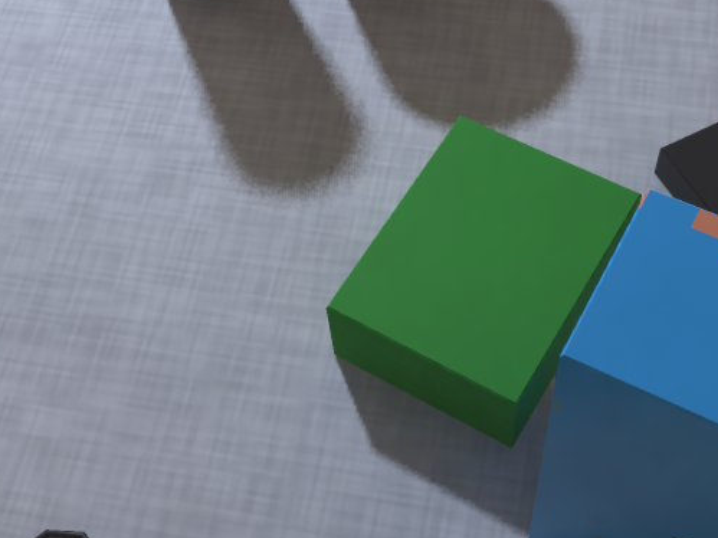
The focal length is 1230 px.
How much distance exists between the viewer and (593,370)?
321 mm

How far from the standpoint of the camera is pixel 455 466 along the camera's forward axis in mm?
474

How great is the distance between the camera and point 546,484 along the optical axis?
401 millimetres

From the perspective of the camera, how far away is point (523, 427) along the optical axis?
1.566 ft

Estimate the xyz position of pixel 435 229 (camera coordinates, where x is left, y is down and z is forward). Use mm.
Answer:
(-30, -15, 480)

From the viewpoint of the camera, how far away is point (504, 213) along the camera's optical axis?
482 mm

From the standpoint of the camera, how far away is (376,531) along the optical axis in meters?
0.46

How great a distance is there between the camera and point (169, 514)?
47.1 centimetres

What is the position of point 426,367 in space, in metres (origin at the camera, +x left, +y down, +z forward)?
(-0.025, 0.037, 0.458)

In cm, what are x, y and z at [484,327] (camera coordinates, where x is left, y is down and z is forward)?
(-4.6, 2.2, 45.7)

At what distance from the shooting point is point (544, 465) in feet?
1.28

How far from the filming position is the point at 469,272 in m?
0.47
